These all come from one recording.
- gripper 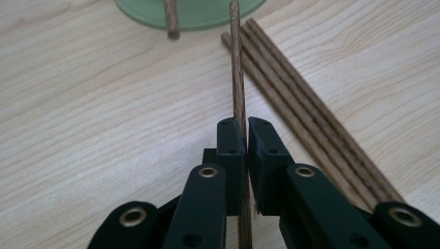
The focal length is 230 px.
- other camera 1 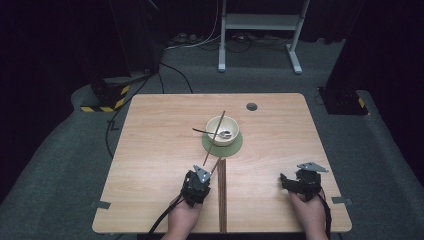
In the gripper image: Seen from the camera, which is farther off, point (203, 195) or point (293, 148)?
Point (293, 148).

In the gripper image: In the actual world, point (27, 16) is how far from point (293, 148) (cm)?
Approximately 27.0 cm.

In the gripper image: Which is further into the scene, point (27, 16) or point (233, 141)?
Point (27, 16).

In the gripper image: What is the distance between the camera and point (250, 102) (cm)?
Approximately 20.0 cm.

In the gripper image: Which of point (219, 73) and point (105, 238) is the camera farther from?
Point (219, 73).

